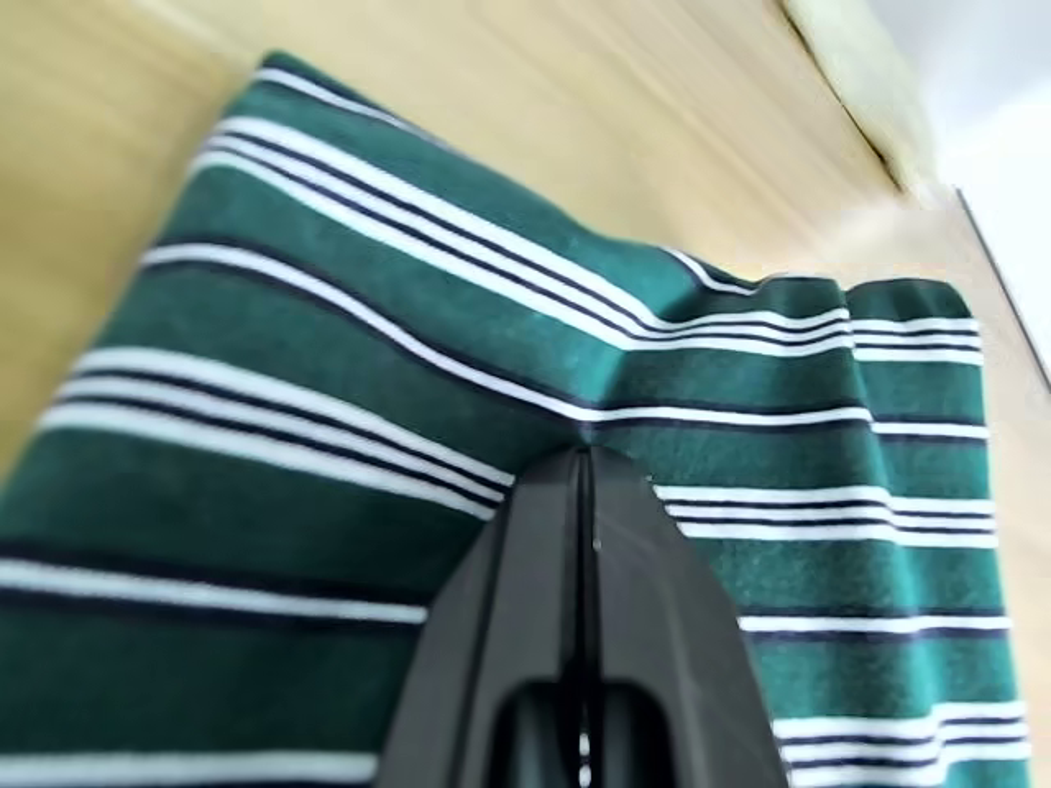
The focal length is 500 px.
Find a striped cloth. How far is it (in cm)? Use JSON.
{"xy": [363, 327], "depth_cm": 8.2}
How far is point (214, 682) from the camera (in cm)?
6.1
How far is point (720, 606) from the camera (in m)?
0.060
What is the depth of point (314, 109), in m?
0.087
